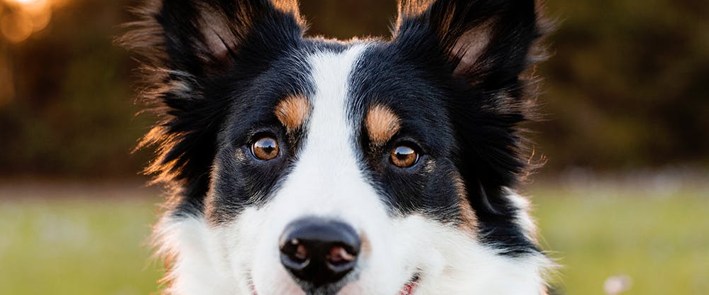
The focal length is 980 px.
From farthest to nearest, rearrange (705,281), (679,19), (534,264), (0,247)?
(679,19)
(0,247)
(705,281)
(534,264)

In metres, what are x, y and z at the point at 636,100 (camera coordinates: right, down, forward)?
(5.91, -0.98, 20.60)

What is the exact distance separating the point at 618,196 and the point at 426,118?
1274 cm

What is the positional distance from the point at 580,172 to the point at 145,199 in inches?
351

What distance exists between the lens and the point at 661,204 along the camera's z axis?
14.4 metres

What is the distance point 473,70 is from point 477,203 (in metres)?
0.52

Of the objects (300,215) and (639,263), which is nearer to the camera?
(300,215)

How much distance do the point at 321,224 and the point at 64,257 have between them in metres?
8.79

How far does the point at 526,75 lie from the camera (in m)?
3.53

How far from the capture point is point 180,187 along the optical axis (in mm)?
3654

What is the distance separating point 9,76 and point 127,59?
2970 mm

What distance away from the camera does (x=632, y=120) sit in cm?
2058

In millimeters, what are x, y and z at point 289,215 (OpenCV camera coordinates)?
(-181, 192, 2728)

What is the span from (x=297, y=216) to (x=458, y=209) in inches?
29.7

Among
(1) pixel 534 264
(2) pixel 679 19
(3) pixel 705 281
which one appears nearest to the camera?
(1) pixel 534 264

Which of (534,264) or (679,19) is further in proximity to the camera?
(679,19)

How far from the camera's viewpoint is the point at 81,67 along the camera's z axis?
2096 cm

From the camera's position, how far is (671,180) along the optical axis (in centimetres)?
1835

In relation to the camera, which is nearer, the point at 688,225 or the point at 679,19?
the point at 688,225

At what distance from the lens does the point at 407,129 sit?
3.21 meters

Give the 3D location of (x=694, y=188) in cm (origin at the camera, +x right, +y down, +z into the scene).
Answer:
(587, 72, 1698)

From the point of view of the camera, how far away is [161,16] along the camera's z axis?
355 cm

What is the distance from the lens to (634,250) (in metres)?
10.4
